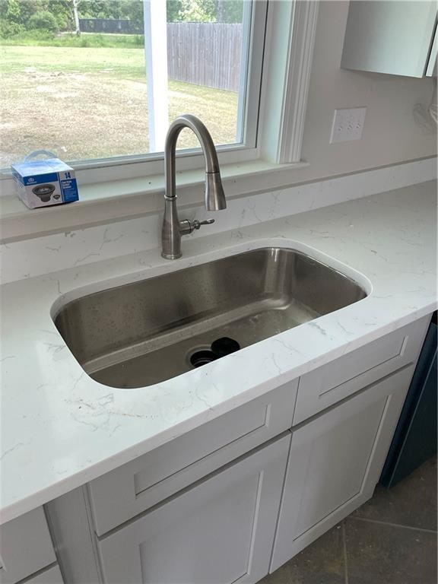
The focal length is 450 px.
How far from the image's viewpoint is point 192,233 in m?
1.27

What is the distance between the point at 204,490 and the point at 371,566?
2.84 feet

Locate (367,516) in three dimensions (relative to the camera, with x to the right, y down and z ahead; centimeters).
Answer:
(50, 76, 152)

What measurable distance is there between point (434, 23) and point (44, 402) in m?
1.26

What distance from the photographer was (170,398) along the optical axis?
2.40ft

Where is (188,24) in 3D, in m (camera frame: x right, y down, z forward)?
(-0.08, -0.69, 1.17)

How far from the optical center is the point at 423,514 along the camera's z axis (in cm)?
155

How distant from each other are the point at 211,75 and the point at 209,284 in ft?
1.92

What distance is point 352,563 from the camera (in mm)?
1397

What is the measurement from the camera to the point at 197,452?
2.62 ft

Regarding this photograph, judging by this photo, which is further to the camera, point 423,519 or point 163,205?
point 423,519

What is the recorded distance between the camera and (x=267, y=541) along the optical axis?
115 centimetres

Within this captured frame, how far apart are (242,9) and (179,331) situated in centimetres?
89

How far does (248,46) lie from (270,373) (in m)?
0.97

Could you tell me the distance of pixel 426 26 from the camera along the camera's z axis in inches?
45.2

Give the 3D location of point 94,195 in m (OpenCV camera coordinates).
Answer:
(-0.30, -0.23, 1.09)

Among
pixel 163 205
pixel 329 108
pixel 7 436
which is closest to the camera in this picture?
pixel 7 436

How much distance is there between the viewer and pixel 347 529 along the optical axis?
4.86 feet

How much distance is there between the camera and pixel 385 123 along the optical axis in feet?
5.28

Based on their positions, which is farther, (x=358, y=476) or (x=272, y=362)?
(x=358, y=476)

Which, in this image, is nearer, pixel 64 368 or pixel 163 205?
pixel 64 368

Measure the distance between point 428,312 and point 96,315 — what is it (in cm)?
77

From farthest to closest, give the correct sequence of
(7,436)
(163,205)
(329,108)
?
(329,108) → (163,205) → (7,436)
